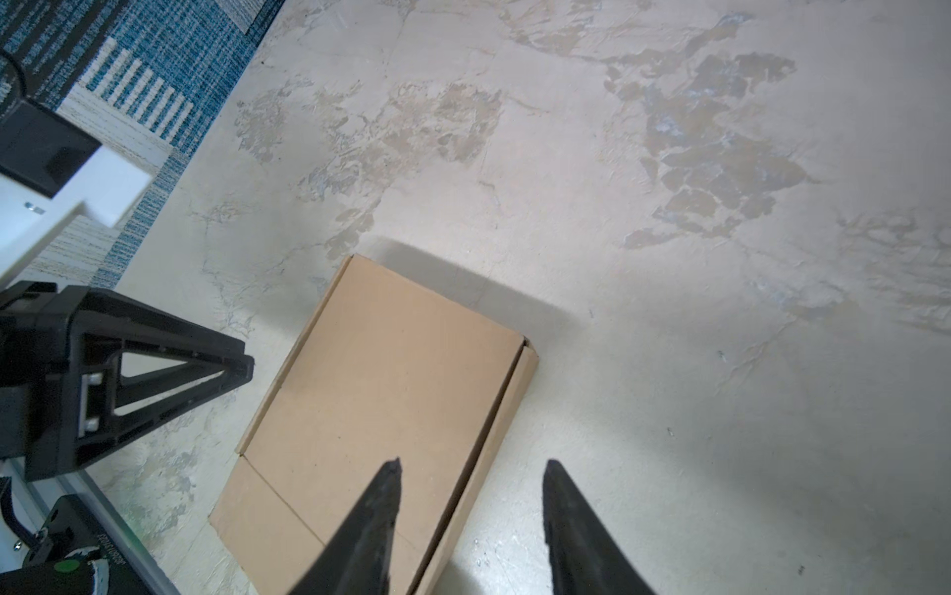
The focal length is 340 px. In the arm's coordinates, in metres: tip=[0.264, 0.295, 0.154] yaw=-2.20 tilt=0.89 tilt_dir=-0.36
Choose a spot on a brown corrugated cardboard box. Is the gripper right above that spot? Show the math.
Brown corrugated cardboard box: at (404, 377)
Going straight down, the gripper lands at: (535, 456)
Offset right in the image: about -0.071 m
Offset up in the image: about 0.043 m
Image right, in the arm's axes = (cos(yaw), sin(yaw)) = (cos(-2.20), sin(-2.20)) = (-0.589, -0.808)
Image up, in the arm's axes = (-sin(yaw), cos(yaw)) = (0.808, -0.589)
Move = offset right * image right + offset up * image up = -0.071 * (-0.589, -0.808) + 0.043 * (0.808, -0.589) = (0.077, 0.032) m
New position = tip + move = (0.264, 0.295) + (0.077, 0.032) = (0.341, 0.327) m
Length of the move = sqrt(0.077^2 + 0.032^2) = 0.083 m
Lined up (within 0.02 m)? 0.083 >= 0.02, so no
